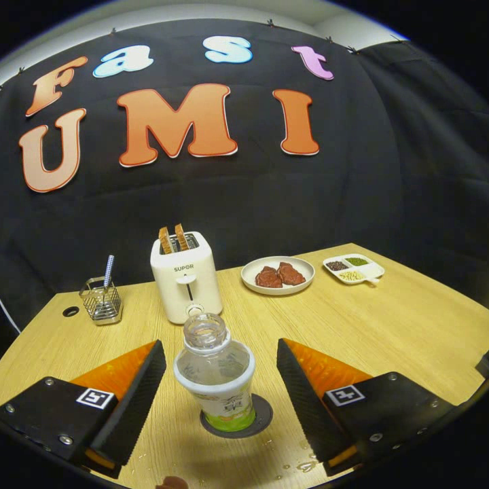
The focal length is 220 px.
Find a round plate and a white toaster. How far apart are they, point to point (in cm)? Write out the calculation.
Round plate: at (301, 265), depth ≈ 60.6 cm
White toaster: at (183, 269), depth ≈ 39.6 cm
Difference in the image plane ≈ 29.7 cm
Depth difference = 60.6 − 39.6 = 21.0 cm
Distance = √(difference in the image plane² + depth difference²) = √(29.7² + 21.0²) = 36.4 cm
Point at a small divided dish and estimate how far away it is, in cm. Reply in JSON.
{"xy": [367, 270], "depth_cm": 52.4}
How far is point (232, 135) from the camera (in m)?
0.619
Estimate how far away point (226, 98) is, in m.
0.568
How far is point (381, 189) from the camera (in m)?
0.826
